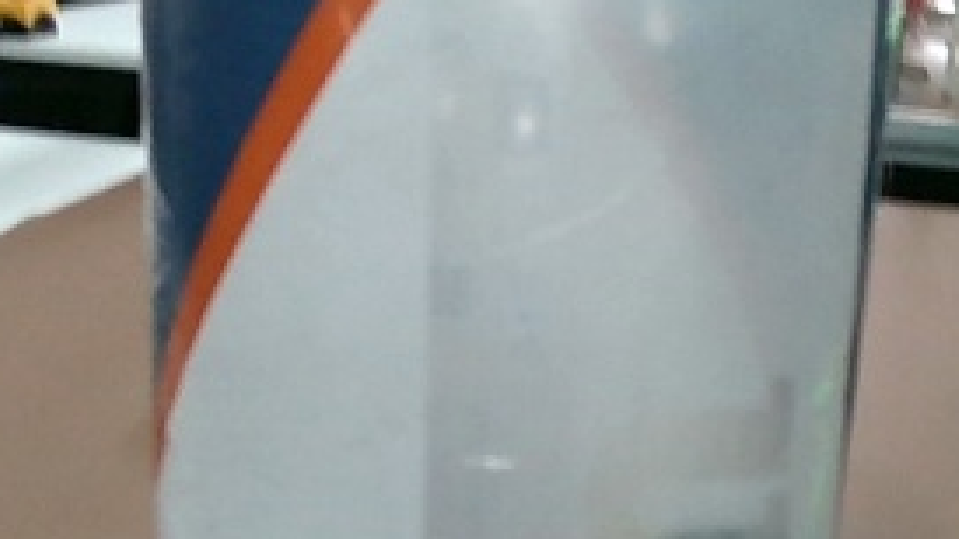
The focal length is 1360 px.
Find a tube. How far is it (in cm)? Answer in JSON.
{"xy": [512, 369], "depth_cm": 9.6}
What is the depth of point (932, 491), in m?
0.602
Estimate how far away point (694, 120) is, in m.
0.096
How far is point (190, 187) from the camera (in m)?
0.102
